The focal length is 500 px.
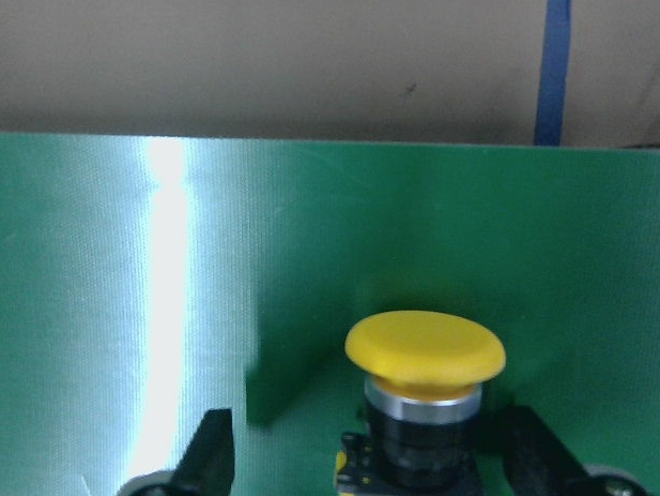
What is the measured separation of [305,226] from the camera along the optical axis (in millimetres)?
145

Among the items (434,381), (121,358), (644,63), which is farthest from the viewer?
(644,63)

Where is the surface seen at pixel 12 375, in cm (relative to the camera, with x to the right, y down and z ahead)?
(-10.3, 4.1, 16.1)

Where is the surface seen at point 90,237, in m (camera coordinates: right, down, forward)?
(-0.073, -0.003, 0.152)

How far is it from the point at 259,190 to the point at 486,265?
0.225 ft

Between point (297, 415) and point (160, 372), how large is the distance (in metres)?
0.045

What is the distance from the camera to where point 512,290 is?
0.465 ft

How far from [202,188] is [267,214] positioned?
2.1cm

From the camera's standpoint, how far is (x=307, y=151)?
0.463ft

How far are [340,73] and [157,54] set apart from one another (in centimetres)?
7.8

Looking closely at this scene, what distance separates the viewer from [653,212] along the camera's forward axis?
0.441ft

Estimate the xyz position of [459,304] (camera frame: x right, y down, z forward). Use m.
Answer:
(0.037, 0.016, 0.144)

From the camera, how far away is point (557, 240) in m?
0.138

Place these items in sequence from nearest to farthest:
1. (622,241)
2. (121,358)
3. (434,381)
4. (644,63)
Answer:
1. (434,381)
2. (622,241)
3. (121,358)
4. (644,63)

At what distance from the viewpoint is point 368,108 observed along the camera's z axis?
0.204m

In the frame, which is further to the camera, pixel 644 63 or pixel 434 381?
pixel 644 63

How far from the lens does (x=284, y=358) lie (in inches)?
5.98

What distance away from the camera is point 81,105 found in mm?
216

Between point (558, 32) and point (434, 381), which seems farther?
point (558, 32)

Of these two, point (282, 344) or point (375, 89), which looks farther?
point (375, 89)

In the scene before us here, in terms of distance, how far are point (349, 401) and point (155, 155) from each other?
0.306 ft

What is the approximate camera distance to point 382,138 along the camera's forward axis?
0.673ft

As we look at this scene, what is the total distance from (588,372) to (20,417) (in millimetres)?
178
